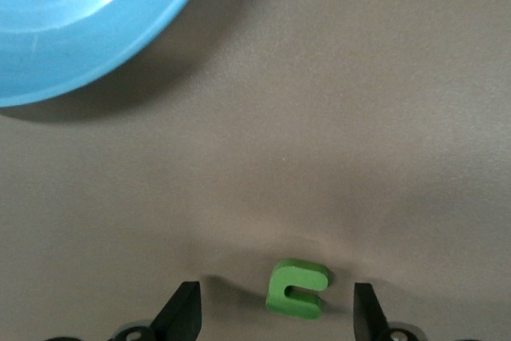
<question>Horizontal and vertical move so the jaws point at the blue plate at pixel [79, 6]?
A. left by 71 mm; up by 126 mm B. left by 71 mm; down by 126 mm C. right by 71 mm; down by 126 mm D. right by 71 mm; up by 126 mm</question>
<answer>A.</answer>
